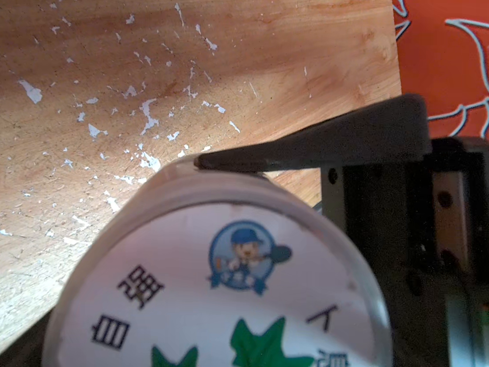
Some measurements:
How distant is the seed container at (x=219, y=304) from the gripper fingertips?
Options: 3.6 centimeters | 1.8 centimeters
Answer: 3.6 centimeters
